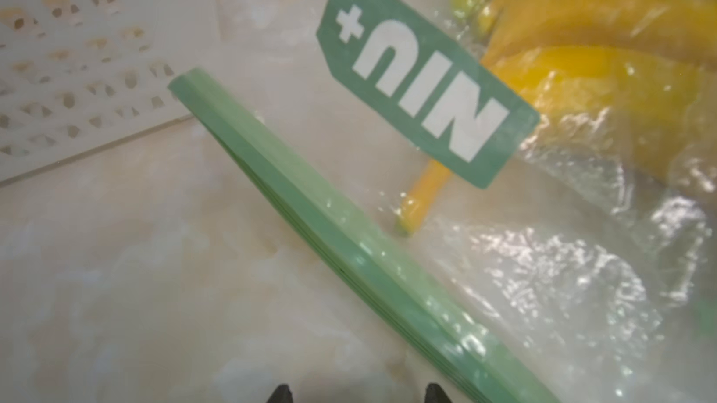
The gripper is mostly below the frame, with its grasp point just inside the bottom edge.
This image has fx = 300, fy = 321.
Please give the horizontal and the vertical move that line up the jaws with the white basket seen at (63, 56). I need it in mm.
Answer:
left 90mm, up 93mm
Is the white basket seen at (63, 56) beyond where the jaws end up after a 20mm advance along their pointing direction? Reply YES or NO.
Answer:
YES
